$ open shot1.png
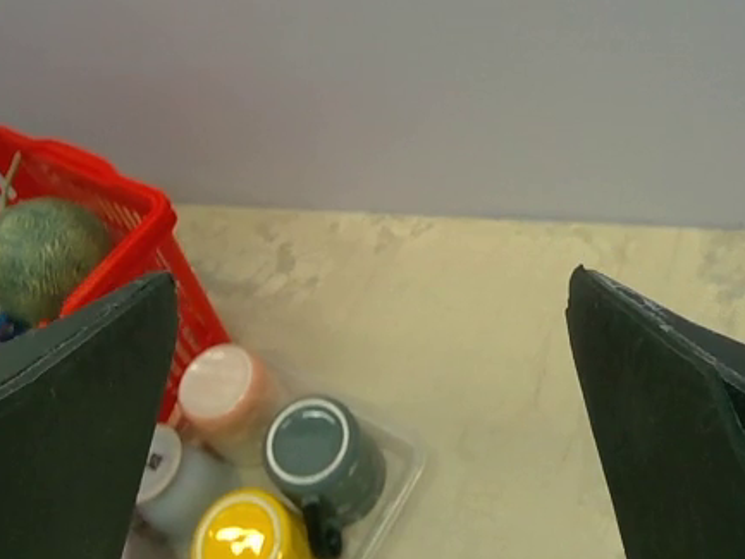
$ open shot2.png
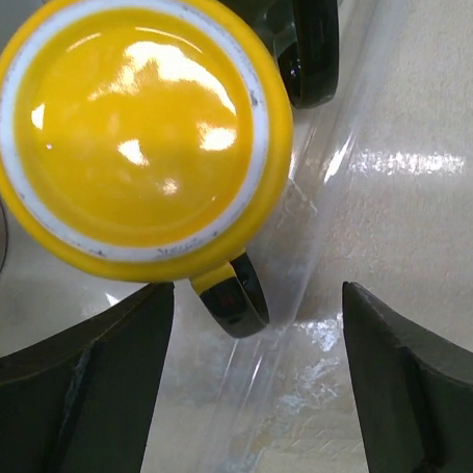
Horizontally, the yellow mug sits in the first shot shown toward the left.
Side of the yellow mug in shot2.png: left.
